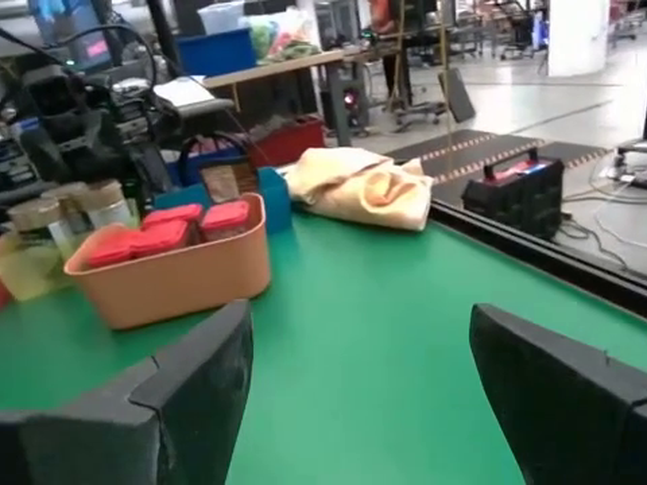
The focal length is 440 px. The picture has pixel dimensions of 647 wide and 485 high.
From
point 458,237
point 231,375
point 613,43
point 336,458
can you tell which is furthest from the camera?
point 613,43

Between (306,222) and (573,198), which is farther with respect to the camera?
(573,198)

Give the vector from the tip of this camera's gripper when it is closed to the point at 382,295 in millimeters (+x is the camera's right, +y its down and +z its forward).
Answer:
(47, 34, 321)

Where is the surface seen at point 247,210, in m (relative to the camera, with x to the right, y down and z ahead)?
(-0.084, -0.035, 0.484)

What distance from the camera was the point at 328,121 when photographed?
3368 mm

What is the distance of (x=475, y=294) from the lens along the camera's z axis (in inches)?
15.93

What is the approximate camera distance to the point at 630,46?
5.39 meters

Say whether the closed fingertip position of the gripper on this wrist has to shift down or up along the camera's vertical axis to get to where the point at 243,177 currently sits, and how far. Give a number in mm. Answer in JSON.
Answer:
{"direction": "up", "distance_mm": 109}

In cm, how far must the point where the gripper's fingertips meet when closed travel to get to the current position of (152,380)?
5.7

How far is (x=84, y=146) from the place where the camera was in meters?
0.53

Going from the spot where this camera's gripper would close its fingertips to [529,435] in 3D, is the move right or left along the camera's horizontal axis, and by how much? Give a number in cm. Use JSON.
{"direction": "right", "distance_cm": 2.7}

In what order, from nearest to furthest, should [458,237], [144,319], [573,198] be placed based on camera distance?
[144,319], [458,237], [573,198]

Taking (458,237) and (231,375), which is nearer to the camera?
(231,375)

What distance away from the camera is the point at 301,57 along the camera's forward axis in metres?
2.59

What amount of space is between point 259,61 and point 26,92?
2222mm

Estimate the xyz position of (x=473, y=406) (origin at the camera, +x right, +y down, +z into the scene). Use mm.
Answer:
(102, 111, 291)

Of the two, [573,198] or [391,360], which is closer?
[391,360]

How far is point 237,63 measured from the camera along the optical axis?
2385mm

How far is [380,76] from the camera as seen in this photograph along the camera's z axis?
18.062 ft

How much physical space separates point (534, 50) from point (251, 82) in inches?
177.26

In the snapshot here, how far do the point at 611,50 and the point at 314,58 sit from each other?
506.6cm

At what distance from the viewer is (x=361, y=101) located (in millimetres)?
5005

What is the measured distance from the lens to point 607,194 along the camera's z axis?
2527 millimetres

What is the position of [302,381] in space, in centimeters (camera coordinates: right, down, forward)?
(-1.6, 11.0, 34.0)

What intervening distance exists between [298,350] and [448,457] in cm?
15.4

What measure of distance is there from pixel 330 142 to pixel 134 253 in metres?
2.79

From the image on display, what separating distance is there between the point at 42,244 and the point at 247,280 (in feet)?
0.98
